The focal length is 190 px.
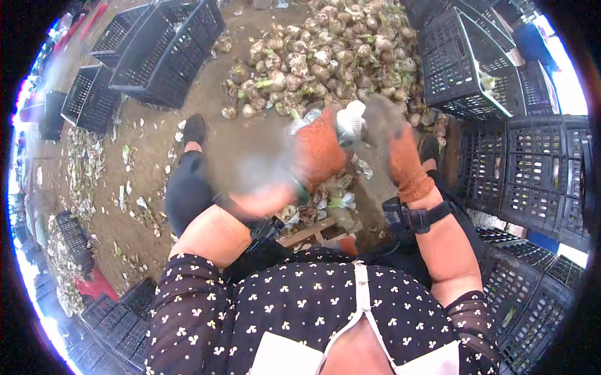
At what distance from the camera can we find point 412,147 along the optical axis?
0.22m

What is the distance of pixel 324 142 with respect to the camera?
250 millimetres

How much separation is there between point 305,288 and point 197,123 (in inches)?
25.41

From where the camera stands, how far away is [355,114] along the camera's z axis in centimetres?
25.5

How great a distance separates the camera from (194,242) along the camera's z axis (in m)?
0.20

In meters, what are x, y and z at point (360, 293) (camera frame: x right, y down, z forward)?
(0.065, 0.117, 0.181)

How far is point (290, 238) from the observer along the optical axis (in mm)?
616

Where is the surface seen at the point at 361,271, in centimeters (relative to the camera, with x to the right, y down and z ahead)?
(7.5, 10.4, 21.5)

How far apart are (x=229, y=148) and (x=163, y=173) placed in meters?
0.30

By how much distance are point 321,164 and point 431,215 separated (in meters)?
0.17

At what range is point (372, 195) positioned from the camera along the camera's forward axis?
62.0 centimetres

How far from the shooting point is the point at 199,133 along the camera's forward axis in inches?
23.40

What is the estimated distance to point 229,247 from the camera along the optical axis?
220 millimetres

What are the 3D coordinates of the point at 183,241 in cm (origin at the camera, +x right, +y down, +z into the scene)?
(-14.5, 6.8, 19.9)

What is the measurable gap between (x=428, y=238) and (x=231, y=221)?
0.885 ft

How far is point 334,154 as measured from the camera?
25.4 cm

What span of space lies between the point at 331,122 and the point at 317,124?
0.02m
